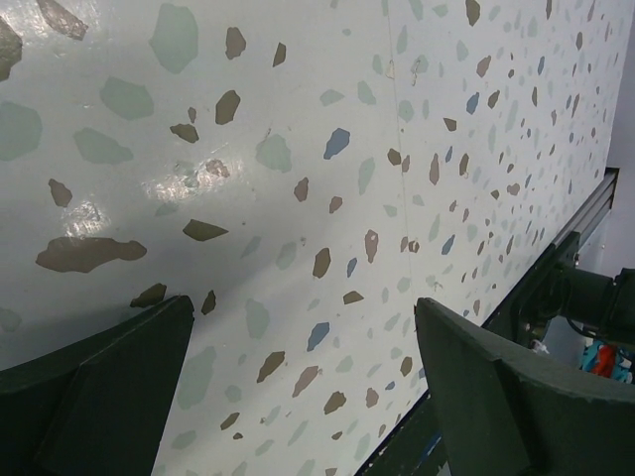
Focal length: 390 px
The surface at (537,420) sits 2.6 inches from the camera.
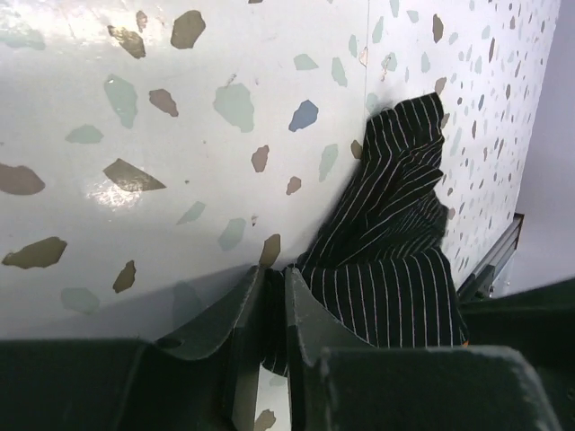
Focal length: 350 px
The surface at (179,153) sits 4.4 inches from the camera.
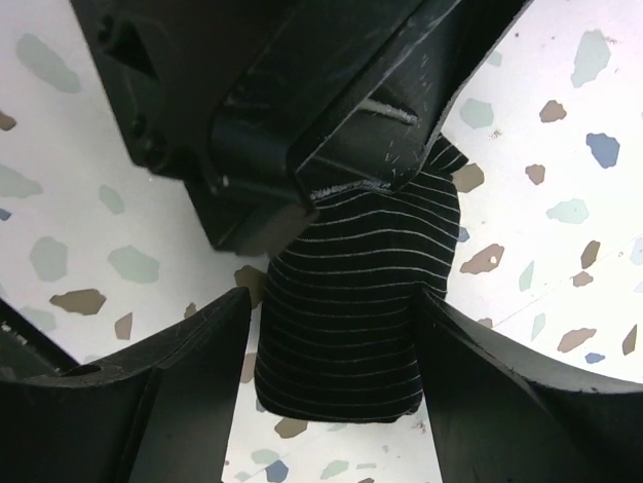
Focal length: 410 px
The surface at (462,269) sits 7.0 inches from the camera.
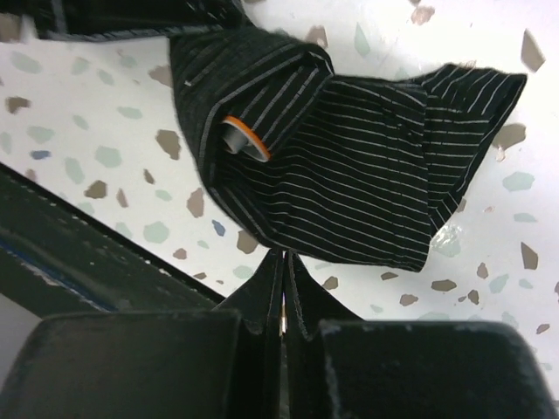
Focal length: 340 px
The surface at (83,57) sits 7.9 inches from the camera.
